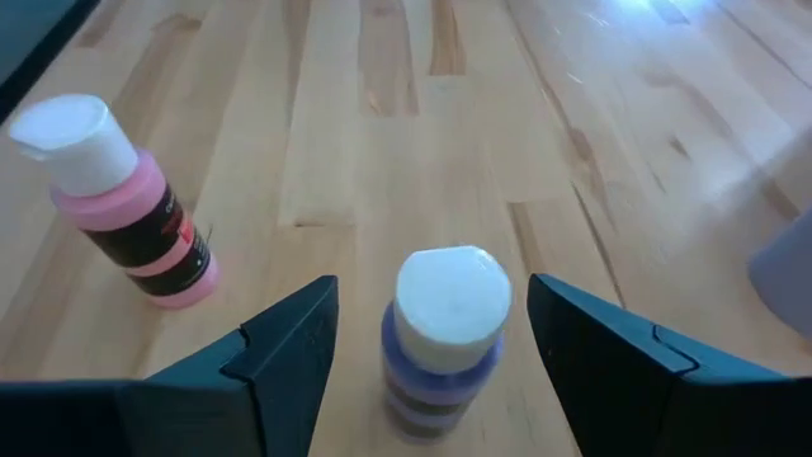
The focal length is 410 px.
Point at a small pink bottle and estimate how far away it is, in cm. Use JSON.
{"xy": [111, 191], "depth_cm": 13.9}
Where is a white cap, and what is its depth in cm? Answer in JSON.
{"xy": [66, 132], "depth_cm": 12.4}
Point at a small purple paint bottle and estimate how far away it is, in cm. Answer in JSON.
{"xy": [449, 309], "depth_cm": 9.3}
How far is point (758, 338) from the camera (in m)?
0.20
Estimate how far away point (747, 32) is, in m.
0.37
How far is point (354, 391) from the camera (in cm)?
17.7
